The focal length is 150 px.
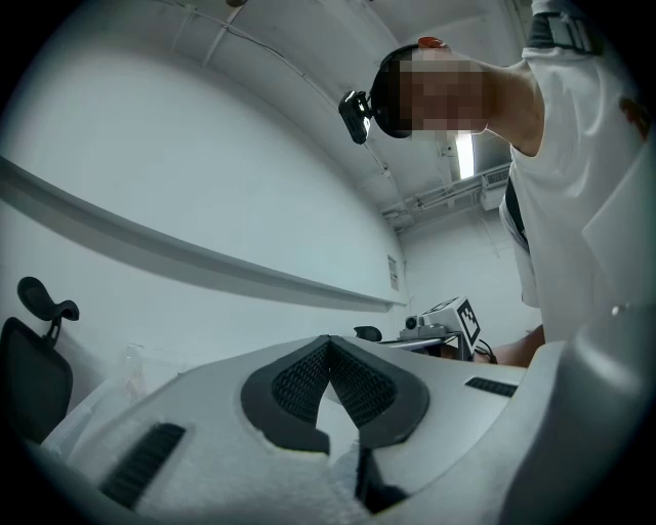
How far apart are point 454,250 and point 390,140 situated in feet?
6.28

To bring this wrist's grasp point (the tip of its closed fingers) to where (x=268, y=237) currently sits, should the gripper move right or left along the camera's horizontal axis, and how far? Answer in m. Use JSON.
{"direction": "left", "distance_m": 0.340}

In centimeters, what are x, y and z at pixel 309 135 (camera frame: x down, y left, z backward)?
(-140.0, 18.8, -144.7)

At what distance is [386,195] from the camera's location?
7.102 ft

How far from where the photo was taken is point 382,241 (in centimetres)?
213.2

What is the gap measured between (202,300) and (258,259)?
1.185ft

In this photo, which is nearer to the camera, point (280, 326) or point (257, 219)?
point (257, 219)

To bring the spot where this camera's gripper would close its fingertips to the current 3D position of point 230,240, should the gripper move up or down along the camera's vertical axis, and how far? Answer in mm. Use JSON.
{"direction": "up", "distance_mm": 158}

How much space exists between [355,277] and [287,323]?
0.72m

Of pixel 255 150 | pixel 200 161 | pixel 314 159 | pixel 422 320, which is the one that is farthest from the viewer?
pixel 314 159

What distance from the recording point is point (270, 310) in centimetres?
91.0

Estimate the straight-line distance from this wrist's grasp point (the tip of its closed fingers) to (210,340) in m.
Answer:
0.85

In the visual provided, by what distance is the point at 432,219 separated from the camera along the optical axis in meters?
2.40

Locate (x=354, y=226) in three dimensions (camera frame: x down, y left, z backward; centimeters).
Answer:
(-38.2, -30.0, -162.3)

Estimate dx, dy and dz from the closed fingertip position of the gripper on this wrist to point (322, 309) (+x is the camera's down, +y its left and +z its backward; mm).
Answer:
(328, 37, -1107)

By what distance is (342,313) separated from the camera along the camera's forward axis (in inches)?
54.26

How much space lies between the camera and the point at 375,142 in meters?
1.59

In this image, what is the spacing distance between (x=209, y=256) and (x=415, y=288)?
8.945 ft

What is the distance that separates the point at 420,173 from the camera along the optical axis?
1.88 metres

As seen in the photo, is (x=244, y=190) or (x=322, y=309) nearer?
(x=244, y=190)

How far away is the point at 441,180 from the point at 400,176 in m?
0.64

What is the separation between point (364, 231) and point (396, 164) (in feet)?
3.62

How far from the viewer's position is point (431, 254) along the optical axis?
233.8 cm

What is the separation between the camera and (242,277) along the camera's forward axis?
0.83 m

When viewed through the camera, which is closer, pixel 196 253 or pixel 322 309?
pixel 196 253

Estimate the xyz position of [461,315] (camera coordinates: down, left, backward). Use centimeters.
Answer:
(6.7, -16.9, -15.2)

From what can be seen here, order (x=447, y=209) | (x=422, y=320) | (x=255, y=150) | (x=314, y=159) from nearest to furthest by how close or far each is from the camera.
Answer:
1. (x=422, y=320)
2. (x=255, y=150)
3. (x=314, y=159)
4. (x=447, y=209)
